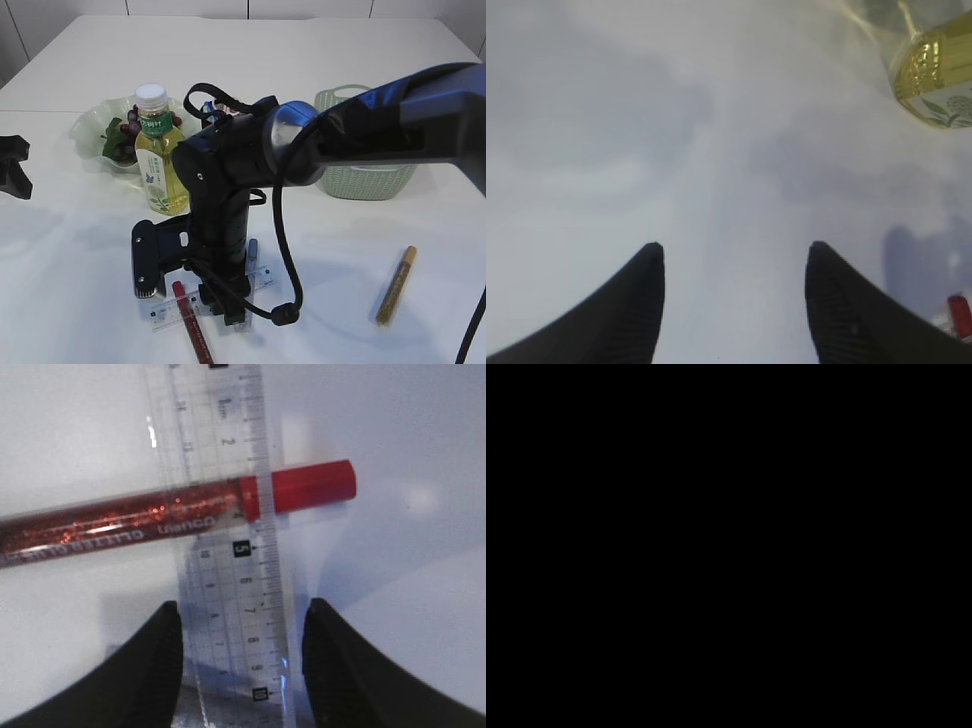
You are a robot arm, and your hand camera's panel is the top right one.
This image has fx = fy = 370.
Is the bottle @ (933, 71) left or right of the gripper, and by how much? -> For the bottle @ (933, 71): 11.9 cm right.
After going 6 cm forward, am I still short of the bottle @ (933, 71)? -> Yes
